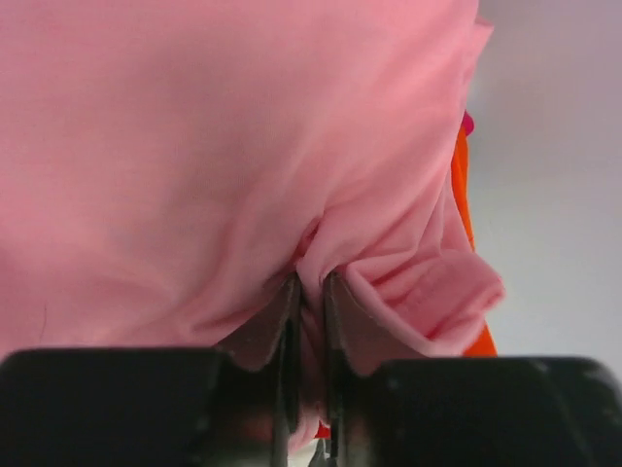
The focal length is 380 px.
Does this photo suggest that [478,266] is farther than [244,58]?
Yes

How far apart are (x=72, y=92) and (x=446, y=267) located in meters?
0.154

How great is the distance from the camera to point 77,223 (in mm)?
132

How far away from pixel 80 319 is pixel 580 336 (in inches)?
14.86

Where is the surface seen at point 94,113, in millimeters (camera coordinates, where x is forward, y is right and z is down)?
(126, -74, -41)

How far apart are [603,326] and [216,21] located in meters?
0.355

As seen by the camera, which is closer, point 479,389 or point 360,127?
point 479,389

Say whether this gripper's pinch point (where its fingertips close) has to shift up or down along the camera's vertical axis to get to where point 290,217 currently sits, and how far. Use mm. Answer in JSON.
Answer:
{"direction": "up", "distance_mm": 25}

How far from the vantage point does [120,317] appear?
140mm

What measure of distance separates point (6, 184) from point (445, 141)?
0.165 m

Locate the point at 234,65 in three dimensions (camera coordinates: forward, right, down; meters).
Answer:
(0.134, -0.029, -0.060)

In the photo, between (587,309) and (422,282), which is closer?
(422,282)

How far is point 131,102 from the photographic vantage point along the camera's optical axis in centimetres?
12.9

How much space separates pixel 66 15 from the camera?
0.115 m

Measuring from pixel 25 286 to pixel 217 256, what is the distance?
0.219 feet

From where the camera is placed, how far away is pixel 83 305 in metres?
0.138

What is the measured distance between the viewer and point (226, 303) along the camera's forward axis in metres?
0.142

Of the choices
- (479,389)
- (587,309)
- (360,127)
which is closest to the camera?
(479,389)

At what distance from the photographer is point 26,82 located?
118mm

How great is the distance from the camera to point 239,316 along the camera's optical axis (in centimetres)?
14.4

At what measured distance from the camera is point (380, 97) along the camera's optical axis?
0.154 m

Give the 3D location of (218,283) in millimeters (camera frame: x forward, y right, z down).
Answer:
(143, -37, 18)

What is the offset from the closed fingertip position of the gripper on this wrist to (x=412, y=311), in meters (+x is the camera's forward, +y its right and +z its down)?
(0.006, 0.041, 0.013)

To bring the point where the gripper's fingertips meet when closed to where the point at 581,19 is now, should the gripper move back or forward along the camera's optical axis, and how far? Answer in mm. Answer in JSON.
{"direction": "forward", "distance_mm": 46}

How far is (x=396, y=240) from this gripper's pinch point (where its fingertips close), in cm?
3.9

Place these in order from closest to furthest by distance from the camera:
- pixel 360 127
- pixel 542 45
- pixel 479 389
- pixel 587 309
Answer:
pixel 479 389
pixel 360 127
pixel 542 45
pixel 587 309

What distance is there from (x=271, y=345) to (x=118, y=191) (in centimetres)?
9.0
